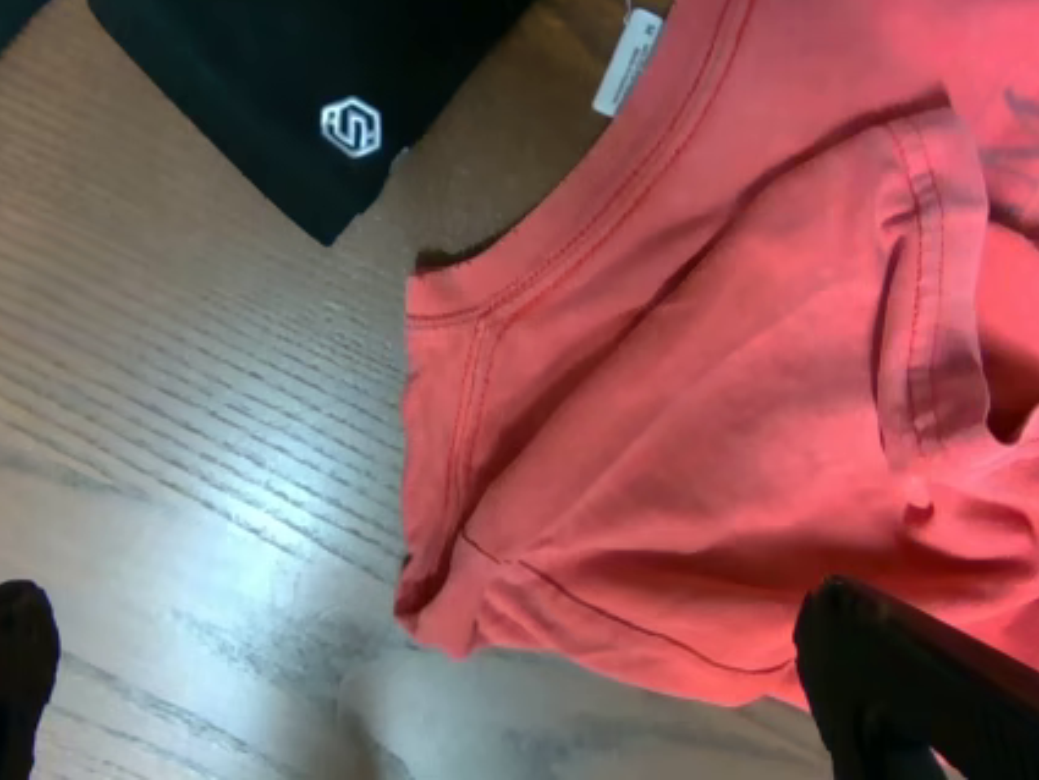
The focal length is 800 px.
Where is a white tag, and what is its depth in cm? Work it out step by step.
Pixel: (644, 25)
Edge pixels: (606, 113), (650, 12)
Size in the image = √((650 − 606)² + (113 − 12)²) = 110 px
Actual size ≈ 3.2 cm
Distance = focal length × actual size / size in the image = 800 × 3.2 / 110 = 23.3 cm
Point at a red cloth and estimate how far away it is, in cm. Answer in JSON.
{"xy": [817, 355], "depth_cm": 24.9}
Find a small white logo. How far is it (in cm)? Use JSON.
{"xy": [350, 121], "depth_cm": 23.5}
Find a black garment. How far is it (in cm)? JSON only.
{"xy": [289, 6], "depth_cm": 22.8}
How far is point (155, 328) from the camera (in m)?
0.255
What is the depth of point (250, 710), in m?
0.277
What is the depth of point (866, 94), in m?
0.242
